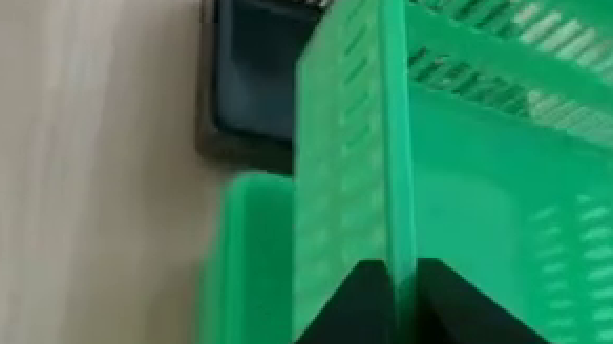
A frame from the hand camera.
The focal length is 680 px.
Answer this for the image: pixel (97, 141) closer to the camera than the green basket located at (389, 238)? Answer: no
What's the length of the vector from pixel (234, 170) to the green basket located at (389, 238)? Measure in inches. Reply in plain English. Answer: Estimated: 7.7 in.
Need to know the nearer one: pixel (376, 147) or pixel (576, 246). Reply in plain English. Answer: pixel (376, 147)
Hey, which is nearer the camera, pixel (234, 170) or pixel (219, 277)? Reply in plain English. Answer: Closer: pixel (219, 277)
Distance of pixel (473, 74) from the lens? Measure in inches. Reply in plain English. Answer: Approximately 7.3 in.
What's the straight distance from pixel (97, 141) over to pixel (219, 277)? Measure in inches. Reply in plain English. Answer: Close to 3.4 in.
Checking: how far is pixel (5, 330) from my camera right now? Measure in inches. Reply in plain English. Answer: Maybe 8.9 in.
